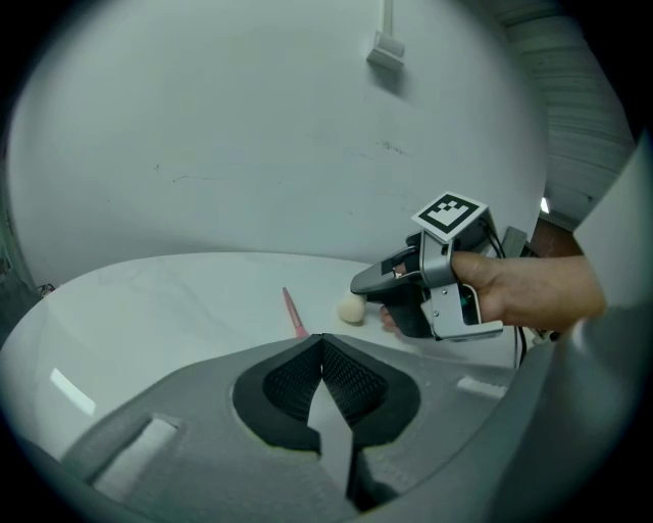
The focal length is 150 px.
Next: the surface at 369,278 or the surface at 401,200, which is closer to the camera? Reply in plain English.
Answer:
Of the surface at 369,278 and the surface at 401,200, the one in front from the camera's view is the surface at 369,278.
Is the camera more than 11 centimeters away from the surface at 208,153? Yes or no?
Answer:
Yes.
Is the surface at 355,285 set back farther from the camera than the surface at 269,145? Yes or no?
Answer:
No.
What's the range from the camera to the surface at 296,145, in centimeters? Reply in plain English.
Answer:
Relative to the camera, the surface at 296,145 sits at a depth of 29.5 centimeters.
Estimate how far from the lens the surface at 190,189 is. Report lengths in centimeters. Reply in plain English.
Answer:
The range from the camera to the surface at 190,189 is 28.1 centimeters.
